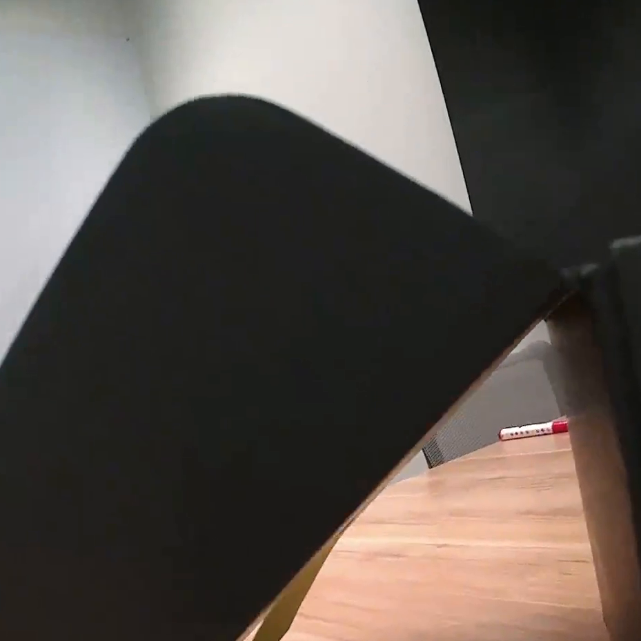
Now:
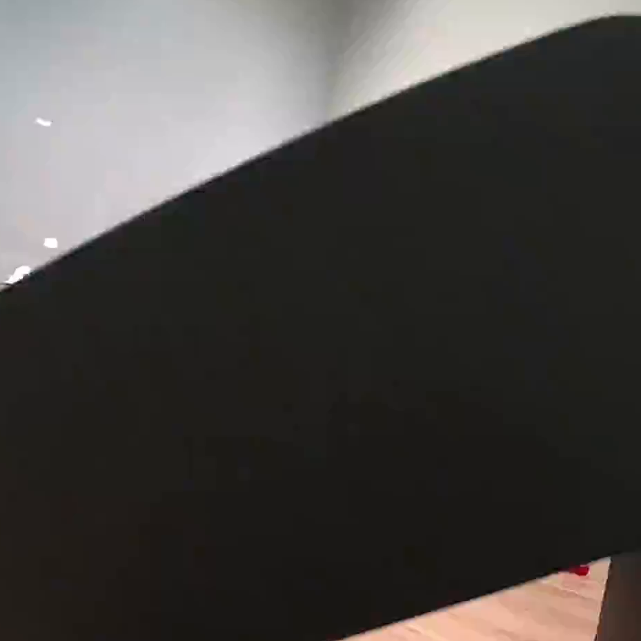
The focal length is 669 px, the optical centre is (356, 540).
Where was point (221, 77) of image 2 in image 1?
[38, 107]
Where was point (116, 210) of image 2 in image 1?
out of view
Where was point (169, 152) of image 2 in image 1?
[20, 199]
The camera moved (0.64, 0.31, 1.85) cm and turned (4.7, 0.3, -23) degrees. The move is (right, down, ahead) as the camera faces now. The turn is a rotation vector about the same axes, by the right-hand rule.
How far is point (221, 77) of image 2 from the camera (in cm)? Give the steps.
Match in image 1: (38, 107)
Lens distortion: too large to triangulate
Estimated depth ≈ 225.4 cm
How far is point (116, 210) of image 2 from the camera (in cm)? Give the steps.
Match in image 1: out of view, so can't triangulate
Estimated depth ≈ 215.8 cm
